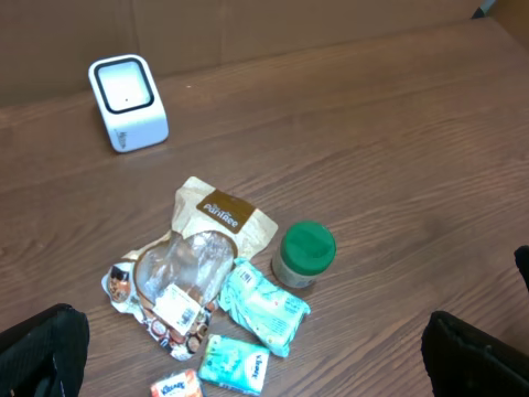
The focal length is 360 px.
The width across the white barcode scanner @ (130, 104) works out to 8.6 cm.
